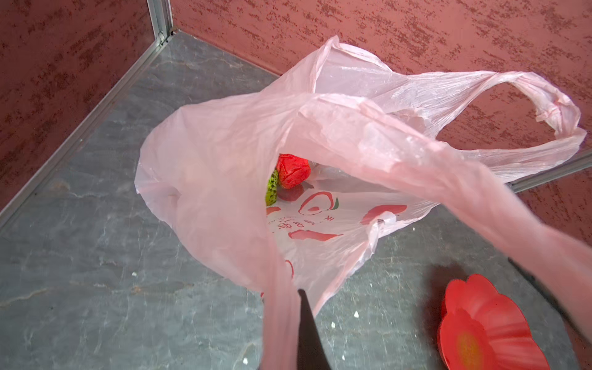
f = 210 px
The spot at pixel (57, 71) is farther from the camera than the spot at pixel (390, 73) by 10.7cm.
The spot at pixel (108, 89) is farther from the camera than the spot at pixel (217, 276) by 11.2cm.
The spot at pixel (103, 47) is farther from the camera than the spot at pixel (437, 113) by 16.6cm.
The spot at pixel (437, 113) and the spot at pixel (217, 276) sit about 34.9cm from each other.
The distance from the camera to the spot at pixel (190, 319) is 28.6cm.
